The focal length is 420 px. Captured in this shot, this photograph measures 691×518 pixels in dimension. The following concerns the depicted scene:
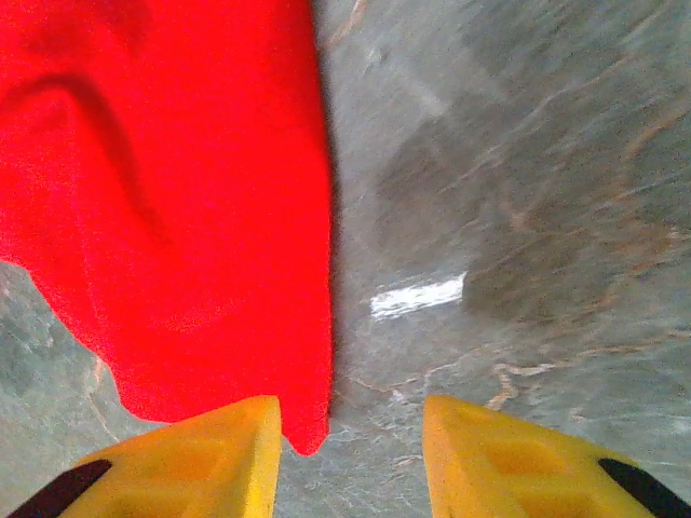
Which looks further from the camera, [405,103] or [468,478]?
[405,103]

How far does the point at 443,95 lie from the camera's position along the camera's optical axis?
0.08m

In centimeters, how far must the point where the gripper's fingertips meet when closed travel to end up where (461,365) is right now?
3.5

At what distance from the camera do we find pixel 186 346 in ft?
0.47

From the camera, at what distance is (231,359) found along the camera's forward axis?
0.14 metres

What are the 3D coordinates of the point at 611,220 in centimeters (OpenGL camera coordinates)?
(5.0, 0.7, -8.1)

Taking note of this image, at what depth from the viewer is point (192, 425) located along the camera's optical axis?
0.07 meters

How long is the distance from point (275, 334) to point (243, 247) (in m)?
0.03

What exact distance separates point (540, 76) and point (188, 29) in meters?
0.07

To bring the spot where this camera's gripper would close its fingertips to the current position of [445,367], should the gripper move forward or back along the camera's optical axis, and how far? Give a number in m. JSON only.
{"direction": "forward", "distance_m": 0.022}

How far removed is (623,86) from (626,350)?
0.06 metres

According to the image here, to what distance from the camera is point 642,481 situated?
0.191ft

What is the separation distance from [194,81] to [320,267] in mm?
54

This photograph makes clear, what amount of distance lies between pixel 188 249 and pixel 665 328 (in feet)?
0.40

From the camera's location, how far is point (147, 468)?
2.51 inches

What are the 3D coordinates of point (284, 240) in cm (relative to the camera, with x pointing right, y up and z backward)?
(-1.7, 0.4, -11.1)

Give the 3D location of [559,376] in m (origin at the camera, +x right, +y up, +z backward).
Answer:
(0.051, -0.029, -0.102)

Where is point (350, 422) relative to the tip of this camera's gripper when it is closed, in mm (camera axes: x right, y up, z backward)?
(0, -22, -50)

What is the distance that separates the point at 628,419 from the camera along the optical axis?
0.329 feet

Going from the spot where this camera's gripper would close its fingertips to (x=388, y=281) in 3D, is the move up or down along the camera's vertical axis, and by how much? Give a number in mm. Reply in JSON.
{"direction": "up", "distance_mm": 29}

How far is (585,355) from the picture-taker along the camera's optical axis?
3.80 inches

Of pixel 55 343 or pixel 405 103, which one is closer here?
pixel 405 103

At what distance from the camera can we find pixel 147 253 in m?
0.13

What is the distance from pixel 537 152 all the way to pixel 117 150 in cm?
10.8

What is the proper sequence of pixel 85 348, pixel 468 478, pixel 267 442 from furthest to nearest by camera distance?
pixel 85 348 > pixel 267 442 > pixel 468 478

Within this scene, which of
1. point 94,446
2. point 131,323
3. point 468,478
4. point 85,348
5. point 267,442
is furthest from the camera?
point 94,446

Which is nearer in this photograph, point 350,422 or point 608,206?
point 608,206
